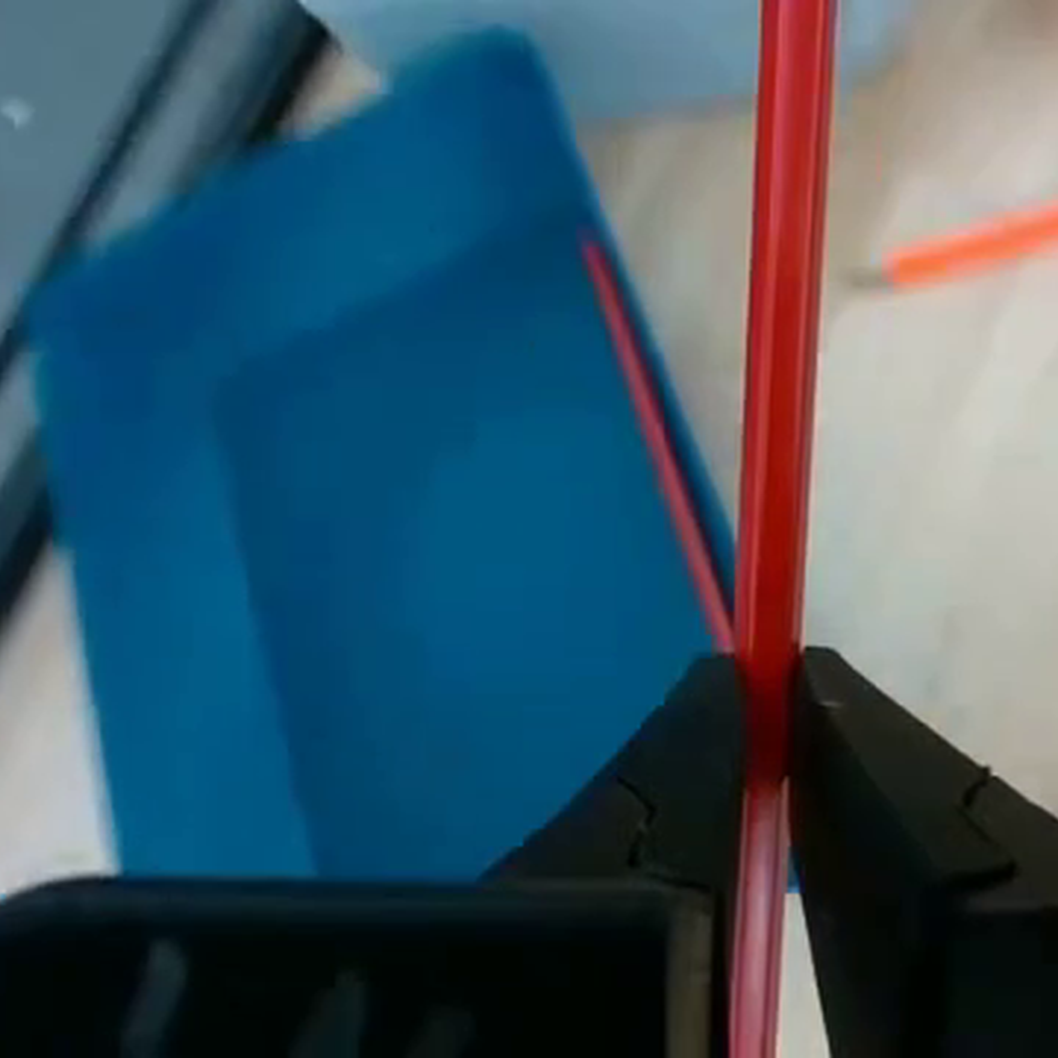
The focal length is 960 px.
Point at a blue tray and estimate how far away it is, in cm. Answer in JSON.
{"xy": [386, 601], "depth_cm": 31.4}
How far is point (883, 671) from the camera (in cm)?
27.2
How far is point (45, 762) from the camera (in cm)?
33.7
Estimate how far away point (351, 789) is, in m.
0.299
